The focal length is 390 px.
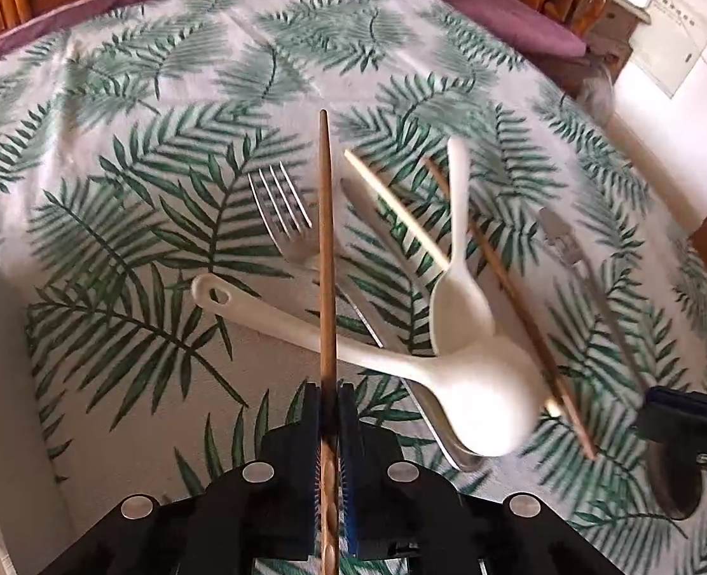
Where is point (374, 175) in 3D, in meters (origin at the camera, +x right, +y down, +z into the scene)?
(0.013, -0.066, 0.226)

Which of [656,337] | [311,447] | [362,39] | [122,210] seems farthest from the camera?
[362,39]

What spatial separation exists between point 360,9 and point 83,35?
1.066 ft

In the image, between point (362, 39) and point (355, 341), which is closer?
point (355, 341)

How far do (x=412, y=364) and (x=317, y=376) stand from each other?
0.041m

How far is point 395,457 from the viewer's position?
0.282ft

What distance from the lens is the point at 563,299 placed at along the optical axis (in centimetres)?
21.3

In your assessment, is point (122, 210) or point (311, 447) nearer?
point (311, 447)

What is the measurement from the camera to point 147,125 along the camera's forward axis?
0.227 meters

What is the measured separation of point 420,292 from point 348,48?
0.844 feet

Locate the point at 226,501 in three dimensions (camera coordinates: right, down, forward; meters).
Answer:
(-0.025, 0.043, 0.068)

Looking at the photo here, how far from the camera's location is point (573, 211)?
25.6cm

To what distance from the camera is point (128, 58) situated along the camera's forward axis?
0.272 m

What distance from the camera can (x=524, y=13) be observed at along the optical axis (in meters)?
0.820

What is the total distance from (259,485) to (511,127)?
1.059 feet

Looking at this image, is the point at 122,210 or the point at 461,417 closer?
the point at 461,417

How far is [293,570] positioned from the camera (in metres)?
0.124

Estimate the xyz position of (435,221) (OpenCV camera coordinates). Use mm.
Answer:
(48, -38, 222)

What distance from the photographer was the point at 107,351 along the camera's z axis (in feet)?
0.501

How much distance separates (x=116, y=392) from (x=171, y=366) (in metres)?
0.029

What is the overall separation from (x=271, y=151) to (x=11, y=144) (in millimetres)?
220

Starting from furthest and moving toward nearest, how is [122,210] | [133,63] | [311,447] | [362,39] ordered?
[362,39] → [133,63] → [122,210] → [311,447]

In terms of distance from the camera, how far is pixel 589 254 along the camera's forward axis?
0.779 ft
